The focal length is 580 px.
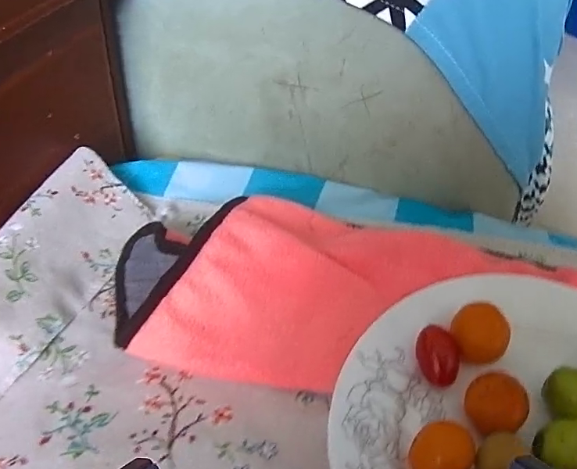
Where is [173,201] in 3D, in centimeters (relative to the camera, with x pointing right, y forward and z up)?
(-8.3, 42.0, 2.5)

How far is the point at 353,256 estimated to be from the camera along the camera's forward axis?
0.329 m

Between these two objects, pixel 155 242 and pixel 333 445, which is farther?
pixel 155 242

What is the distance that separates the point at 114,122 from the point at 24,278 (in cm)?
16.9

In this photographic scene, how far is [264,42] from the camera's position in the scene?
1.292ft

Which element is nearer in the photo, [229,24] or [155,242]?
[155,242]

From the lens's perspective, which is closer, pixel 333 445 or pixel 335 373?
pixel 333 445

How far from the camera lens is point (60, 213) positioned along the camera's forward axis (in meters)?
0.365

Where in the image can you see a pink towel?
[274,299]

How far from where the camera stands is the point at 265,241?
0.326m

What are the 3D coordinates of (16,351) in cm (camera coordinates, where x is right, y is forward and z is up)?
(-15.6, 30.3, -6.1)

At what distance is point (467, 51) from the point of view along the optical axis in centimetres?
34.1

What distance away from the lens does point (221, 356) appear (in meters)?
0.287

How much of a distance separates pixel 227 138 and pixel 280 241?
160 mm

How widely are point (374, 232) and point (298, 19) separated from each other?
153mm

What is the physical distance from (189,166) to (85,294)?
0.454 feet

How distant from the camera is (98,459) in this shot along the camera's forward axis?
25.7 centimetres

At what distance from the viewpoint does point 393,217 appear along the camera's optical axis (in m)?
0.406
